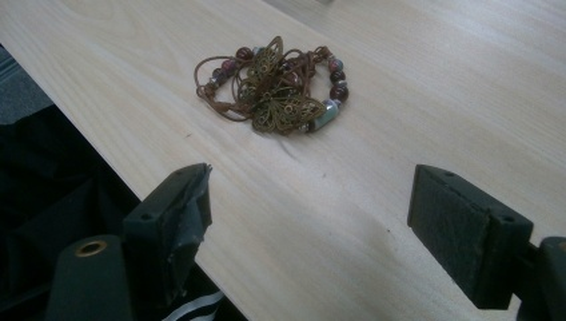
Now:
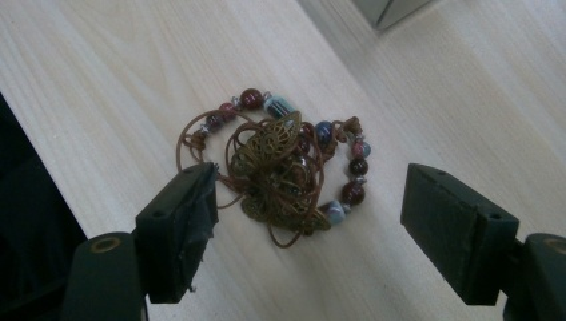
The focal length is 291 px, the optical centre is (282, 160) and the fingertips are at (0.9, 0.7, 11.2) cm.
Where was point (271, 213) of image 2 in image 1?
[277, 118]
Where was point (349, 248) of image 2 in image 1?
[352, 138]
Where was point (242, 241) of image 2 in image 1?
[258, 152]
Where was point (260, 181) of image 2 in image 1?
[263, 96]
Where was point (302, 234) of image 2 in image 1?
[306, 132]
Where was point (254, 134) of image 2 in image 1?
[250, 67]
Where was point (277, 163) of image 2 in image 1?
[272, 78]
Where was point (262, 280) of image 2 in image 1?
[282, 179]
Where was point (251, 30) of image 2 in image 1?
[235, 20]
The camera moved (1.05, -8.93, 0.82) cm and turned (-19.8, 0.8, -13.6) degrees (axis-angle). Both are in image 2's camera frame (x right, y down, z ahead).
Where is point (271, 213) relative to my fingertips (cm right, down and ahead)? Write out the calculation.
Same point in image 1: (277, 118)
Lens distortion: small
Without the rotation = (277, 118) rotated by (19.8, -0.8, 13.6) degrees = (296, 6)
Shift in y = 6 - 213 = -207 px
Pixels from centre = 6 - 160 = -154 px
Depth = (focal length × move down - pixels from centre × move ahead) / shift = (291 × (-8.93) - (-154) × 0.82) / (-207) = (-2598.63 - (-126.28)) / (-207) = -2472.35 / (-207) = 11.9 cm
Right of the camera = (x - centre x) × depth / focal length = (271 - 282) × 11.9 / 291 = -0.4 cm
Down from the camera = (y - centre y) × depth / focal length = (213 - 160) × 11.9 / 291 = 2.2 cm
From the fingertips = (right, down, depth) - fingertips = (-0.4, 2.2, 11.9) - (0.9, 0.7, 11.2) = (-1.3, 1.5, 0.7) cm
If I closed now, would that point be between the fingertips? maybe
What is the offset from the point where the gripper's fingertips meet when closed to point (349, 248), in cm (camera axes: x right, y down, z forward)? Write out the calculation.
Same point in image 1: (352, 138)
Lens distortion: small
Without the rotation = (352, 138) rotated by (19.8, -0.8, 13.6) degrees = (369, 50)
Shift in y = 50 - 248 = -198 px
Pixels from centre = 50 - 160 = -110 px
Depth = (focal length × move down - pixels from centre × move ahead) / shift = (291 × (-8.93) - (-110) × 0.82) / (-198) = (-2598.63 - (-90.2)) / (-198) = -2508.43 / (-198) = 12.7 cm
Right of the camera = (x - centre x) × depth / focal length = (349 - 282) × 12.7 / 291 = 2.9 cm
Down from the camera = (y - centre y) × depth / focal length = (248 - 160) × 12.7 / 291 = 3.8 cm
From the fingertips = (right, down, depth) - fingertips = (2.9, 3.8, 12.7) - (0.9, 0.7, 11.2) = (2.0, 3.1, 1.5) cm
If I closed now, would that point be between the fingertips? no
